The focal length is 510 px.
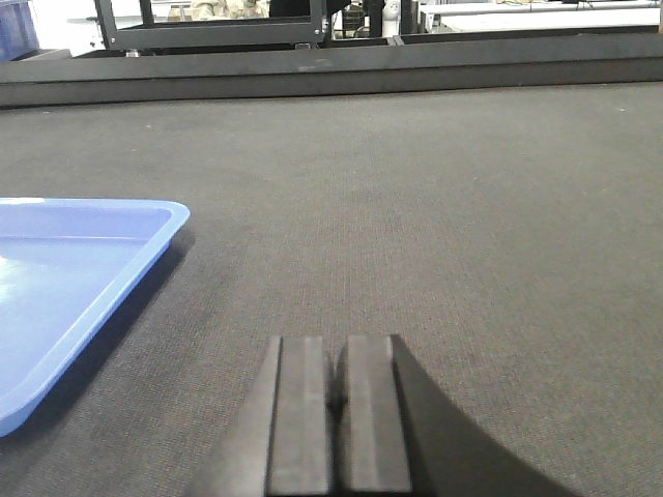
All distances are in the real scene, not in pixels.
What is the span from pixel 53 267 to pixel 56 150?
37.4 cm

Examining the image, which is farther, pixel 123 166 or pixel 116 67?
pixel 116 67

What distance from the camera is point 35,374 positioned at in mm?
268

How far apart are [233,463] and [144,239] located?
409 mm

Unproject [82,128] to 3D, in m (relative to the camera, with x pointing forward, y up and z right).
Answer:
(0.819, 0.162, -0.394)

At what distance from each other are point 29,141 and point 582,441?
80.3 cm

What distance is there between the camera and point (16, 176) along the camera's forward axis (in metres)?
0.631

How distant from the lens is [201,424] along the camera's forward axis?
0.888 feet

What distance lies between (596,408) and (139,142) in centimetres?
67.5

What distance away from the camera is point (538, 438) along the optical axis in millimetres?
253

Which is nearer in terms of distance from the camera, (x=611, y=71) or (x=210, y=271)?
(x=210, y=271)

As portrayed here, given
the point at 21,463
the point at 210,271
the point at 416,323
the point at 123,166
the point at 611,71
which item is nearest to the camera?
the point at 21,463

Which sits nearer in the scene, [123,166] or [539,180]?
[539,180]

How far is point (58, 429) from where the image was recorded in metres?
0.279

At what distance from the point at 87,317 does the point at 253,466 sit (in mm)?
271

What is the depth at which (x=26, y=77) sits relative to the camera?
93.3cm

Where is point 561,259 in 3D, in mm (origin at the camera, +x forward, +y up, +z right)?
(398, -22, 178)

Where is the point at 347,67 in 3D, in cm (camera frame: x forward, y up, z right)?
(90.9, 28.9, 2.9)

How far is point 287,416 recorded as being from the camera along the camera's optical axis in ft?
0.285

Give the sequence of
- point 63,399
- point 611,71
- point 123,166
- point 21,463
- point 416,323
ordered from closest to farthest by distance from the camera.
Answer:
1. point 21,463
2. point 63,399
3. point 416,323
4. point 123,166
5. point 611,71

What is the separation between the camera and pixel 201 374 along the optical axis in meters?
0.304

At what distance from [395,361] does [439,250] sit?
0.330 m

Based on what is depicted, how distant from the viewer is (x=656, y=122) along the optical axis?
0.681 m
